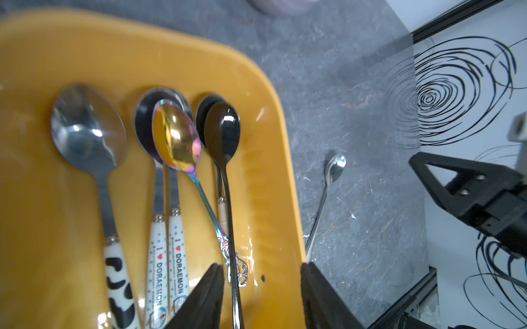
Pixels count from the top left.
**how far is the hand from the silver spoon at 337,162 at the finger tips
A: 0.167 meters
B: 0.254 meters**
B

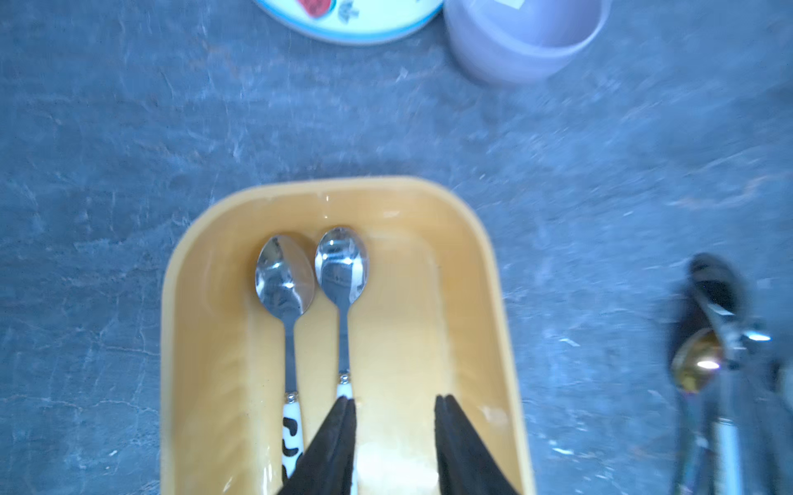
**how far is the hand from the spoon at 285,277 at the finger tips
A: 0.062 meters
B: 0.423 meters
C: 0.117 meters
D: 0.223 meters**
C

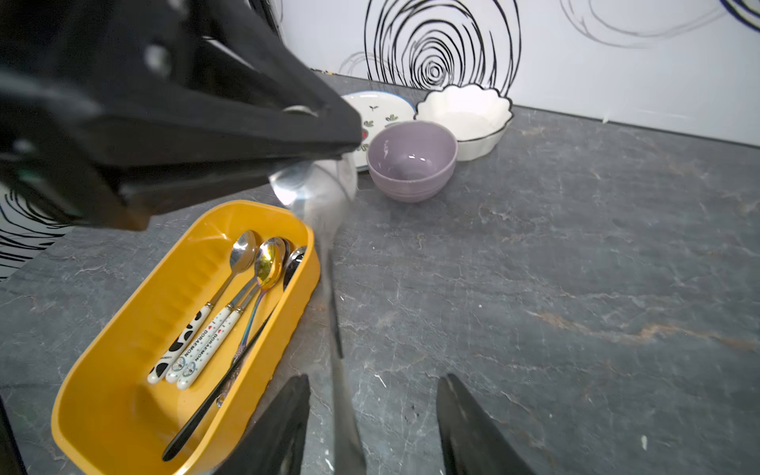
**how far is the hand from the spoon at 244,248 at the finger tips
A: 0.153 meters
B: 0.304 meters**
B

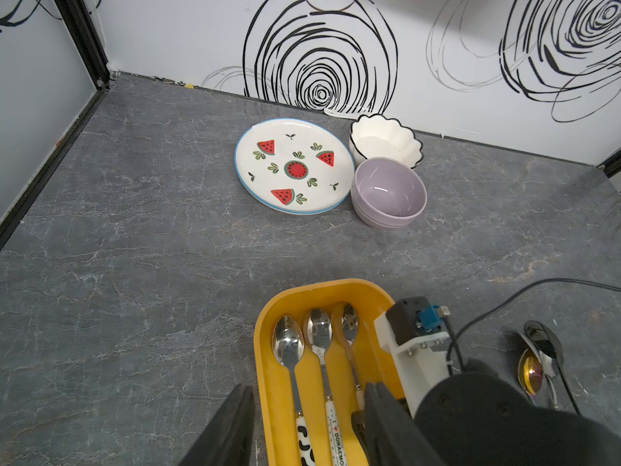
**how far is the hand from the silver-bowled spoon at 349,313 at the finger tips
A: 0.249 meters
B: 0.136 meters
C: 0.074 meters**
A

